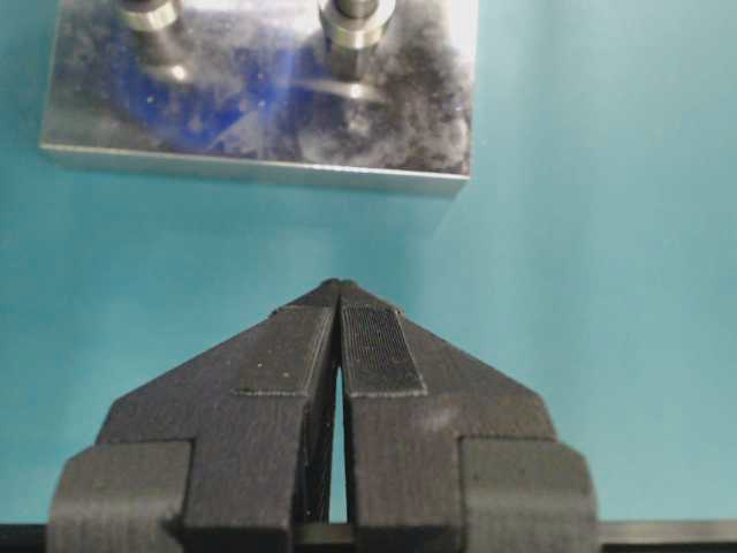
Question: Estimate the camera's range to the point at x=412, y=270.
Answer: About 10.7 in.

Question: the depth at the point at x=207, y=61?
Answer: About 10.3 in.

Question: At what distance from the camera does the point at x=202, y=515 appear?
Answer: About 2.8 in.

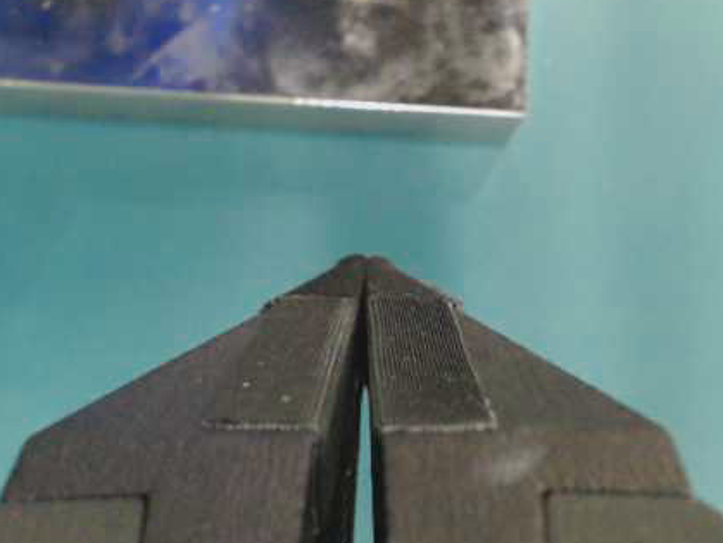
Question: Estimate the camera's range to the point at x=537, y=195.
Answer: About 10.9 in.

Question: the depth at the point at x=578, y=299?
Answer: About 10.7 in.

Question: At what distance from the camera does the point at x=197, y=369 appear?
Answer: About 4.1 in.

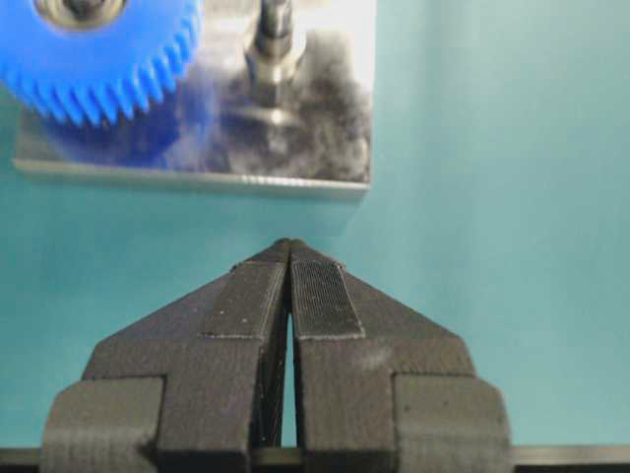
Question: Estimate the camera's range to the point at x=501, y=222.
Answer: About 11.4 in.

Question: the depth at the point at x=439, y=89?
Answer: About 11.9 in.

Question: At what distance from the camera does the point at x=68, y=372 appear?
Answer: About 10.3 in.

